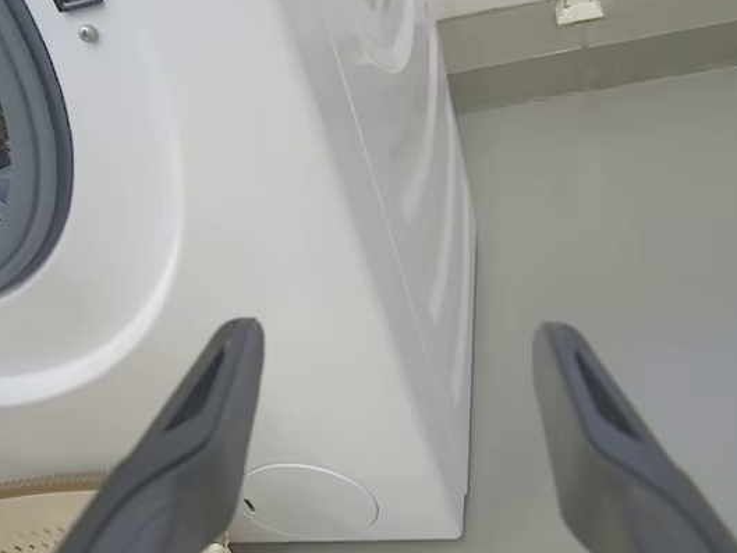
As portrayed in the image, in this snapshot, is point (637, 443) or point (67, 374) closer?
point (637, 443)

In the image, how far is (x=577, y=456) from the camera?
0.283ft

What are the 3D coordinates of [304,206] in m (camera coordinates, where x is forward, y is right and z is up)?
(0.329, -0.031, 0.033)

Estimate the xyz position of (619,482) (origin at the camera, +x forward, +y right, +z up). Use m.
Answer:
(0.078, 0.028, -0.023)

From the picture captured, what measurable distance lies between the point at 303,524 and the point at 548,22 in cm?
85.5

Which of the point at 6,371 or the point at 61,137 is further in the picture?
the point at 6,371

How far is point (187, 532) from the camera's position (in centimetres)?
7.7

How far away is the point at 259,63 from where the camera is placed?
283 mm

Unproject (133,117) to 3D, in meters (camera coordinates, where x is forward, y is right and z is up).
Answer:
(0.328, -0.113, 0.076)

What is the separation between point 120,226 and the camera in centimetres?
37.8

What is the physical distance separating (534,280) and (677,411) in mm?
210

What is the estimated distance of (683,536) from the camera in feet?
0.231

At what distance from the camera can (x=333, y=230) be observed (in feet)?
1.107

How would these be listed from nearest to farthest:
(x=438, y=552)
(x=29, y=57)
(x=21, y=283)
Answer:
(x=29, y=57) → (x=21, y=283) → (x=438, y=552)

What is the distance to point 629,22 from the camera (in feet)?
3.280

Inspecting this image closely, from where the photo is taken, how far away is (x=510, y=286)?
744 mm

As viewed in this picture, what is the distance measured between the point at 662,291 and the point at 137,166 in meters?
0.528

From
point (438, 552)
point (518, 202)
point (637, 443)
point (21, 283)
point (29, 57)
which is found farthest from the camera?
point (518, 202)

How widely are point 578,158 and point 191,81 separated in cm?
69.7

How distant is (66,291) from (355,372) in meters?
0.182

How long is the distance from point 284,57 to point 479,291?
1.651 feet

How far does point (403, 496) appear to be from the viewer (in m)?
0.487

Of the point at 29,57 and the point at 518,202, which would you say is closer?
the point at 29,57
